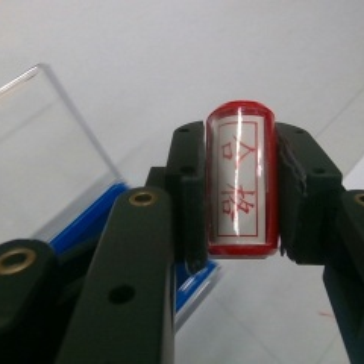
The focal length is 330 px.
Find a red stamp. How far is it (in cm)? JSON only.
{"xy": [240, 184], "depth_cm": 9.8}
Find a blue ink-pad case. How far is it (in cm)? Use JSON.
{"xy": [93, 220], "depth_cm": 20.0}
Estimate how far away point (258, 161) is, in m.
0.100
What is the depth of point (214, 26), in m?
0.304
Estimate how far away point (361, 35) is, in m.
0.314
